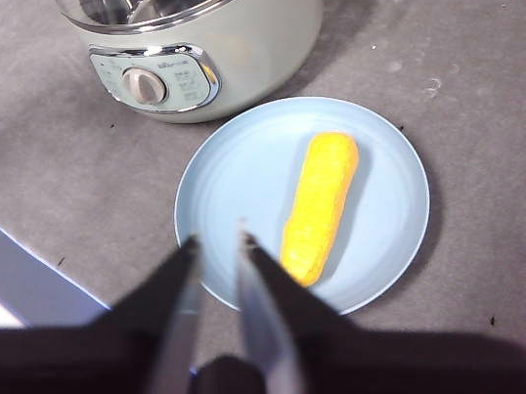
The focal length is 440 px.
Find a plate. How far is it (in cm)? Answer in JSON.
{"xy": [242, 174], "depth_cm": 40.1}
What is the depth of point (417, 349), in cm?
5.6
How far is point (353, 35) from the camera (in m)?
0.465
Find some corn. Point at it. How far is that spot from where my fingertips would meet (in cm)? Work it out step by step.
Where the fingertips would meet: pixel (220, 243), depth ≈ 13.4 cm
Corn: pixel (331, 159), depth ≈ 34.0 cm
Forward = object depth - fingertip depth = 34.0 - 13.4 = 20.6 cm
Right of the fingertips ≈ 8.6 cm
Down from the fingertips ≈ -2.5 cm
Total distance = √(forward² + right² + down²) = √(20.6² + 8.6² + (-2.5)²) = 22.5 cm
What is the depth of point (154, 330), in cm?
7.4
